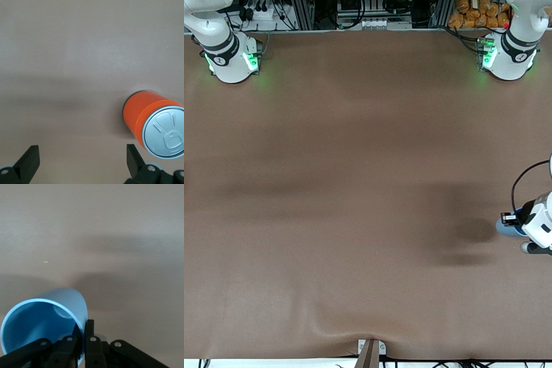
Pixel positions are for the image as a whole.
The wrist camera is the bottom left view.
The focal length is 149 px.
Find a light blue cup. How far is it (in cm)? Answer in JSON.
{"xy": [43, 324], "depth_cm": 19.2}
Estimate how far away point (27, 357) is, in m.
0.10
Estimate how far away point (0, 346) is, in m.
0.30
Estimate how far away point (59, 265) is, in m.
0.27
